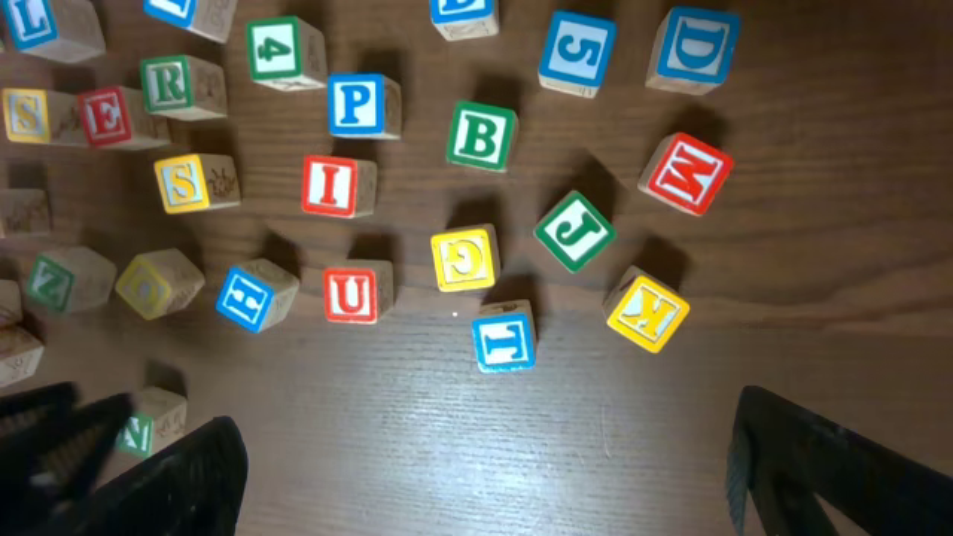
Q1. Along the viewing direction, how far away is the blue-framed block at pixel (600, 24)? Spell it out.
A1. Twenty-two centimetres

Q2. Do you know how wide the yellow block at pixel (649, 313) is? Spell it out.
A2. Three centimetres

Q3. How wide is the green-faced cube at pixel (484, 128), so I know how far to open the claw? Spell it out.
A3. Three centimetres

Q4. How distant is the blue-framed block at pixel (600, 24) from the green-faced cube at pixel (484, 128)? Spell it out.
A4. Seven centimetres

